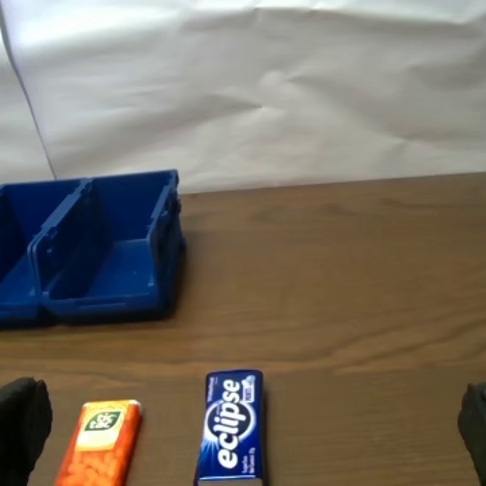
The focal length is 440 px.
Input: After spinning the image a half circle, would the orange box at x=100, y=439 lie left or right of centre?
Output: right
Input: For a person standing where the camera is and facing the same way, which hand, left or right, is nearer to the orange box at x=100, y=439?
Output: left
